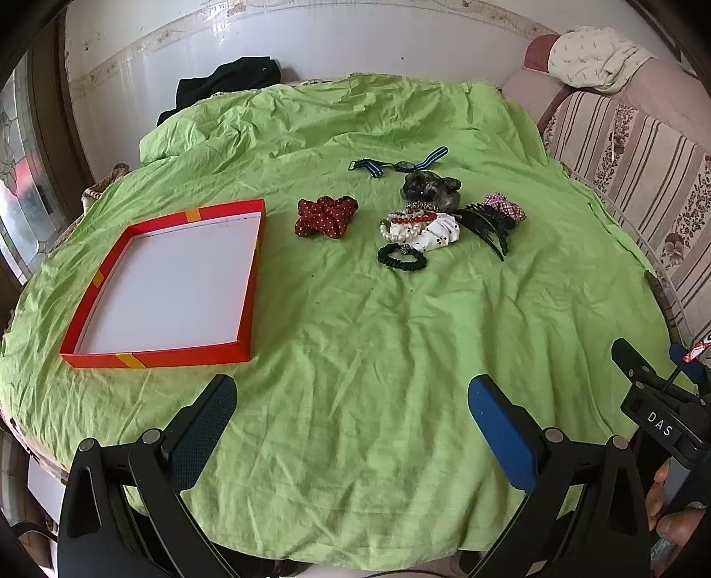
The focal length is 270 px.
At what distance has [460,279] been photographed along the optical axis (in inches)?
11.77

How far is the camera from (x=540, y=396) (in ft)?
0.616

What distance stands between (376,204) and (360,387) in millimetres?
298

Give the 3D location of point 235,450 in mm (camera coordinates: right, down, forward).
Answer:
(-91, 117, 172)

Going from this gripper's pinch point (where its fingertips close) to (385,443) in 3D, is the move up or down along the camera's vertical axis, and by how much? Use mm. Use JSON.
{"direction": "down", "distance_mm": 73}

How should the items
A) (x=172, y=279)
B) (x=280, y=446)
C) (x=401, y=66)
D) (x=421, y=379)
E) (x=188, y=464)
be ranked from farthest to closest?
(x=401, y=66), (x=172, y=279), (x=421, y=379), (x=280, y=446), (x=188, y=464)

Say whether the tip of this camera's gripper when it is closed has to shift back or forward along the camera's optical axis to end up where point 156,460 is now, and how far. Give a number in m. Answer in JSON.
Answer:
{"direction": "back", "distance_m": 0.080}

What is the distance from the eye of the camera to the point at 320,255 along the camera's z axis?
32.7 cm

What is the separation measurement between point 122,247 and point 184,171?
0.861ft

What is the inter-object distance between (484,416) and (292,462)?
5.70 inches

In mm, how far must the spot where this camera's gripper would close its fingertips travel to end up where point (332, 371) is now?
94

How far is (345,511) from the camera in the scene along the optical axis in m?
0.147

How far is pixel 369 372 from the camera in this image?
21.8cm

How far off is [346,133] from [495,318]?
1.728 ft

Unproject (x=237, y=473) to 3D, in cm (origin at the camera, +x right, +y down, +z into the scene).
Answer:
(-8.7, 13.1, 16.0)

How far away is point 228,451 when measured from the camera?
0.170m

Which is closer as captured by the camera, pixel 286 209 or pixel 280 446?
pixel 280 446

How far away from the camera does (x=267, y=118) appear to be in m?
0.529

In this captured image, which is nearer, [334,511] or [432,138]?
[334,511]

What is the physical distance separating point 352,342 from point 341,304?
0.159 ft

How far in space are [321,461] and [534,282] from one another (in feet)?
1.025

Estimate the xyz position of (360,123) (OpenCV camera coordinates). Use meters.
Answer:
(0.015, -0.408, 0.548)

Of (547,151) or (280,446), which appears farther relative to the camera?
(547,151)

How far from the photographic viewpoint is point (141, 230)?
35.6 centimetres

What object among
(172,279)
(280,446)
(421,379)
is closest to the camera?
(280,446)

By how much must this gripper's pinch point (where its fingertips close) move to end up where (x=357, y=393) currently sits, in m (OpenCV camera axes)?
(0.004, 0.041, 0.076)

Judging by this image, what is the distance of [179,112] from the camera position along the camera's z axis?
20.12 inches
